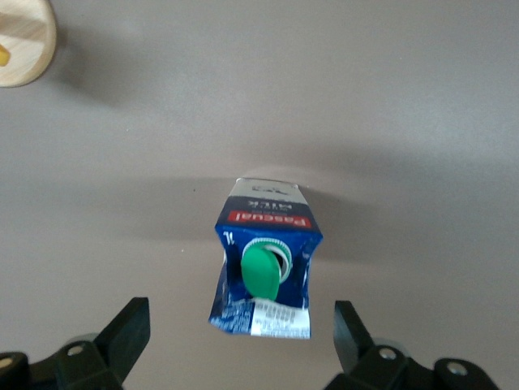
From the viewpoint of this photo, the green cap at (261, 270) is 7.4 inches away.
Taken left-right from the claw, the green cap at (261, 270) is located 0.4 inches to the right.
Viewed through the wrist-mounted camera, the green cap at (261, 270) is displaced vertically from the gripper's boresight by 0.7 inches up.
